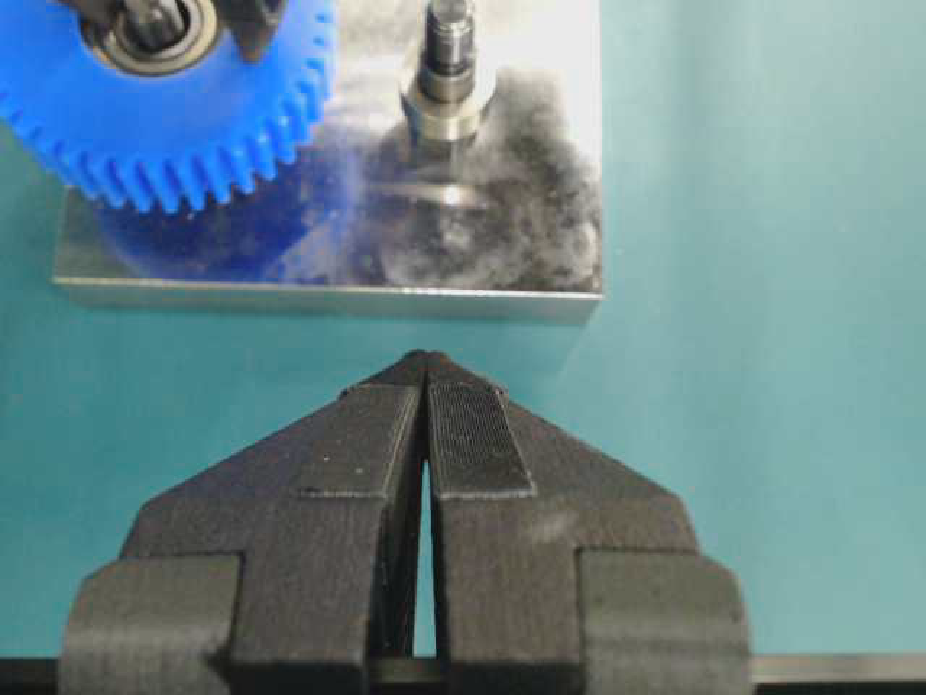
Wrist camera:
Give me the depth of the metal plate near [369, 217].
~10.0 in

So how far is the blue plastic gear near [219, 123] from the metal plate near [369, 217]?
~2.3 in

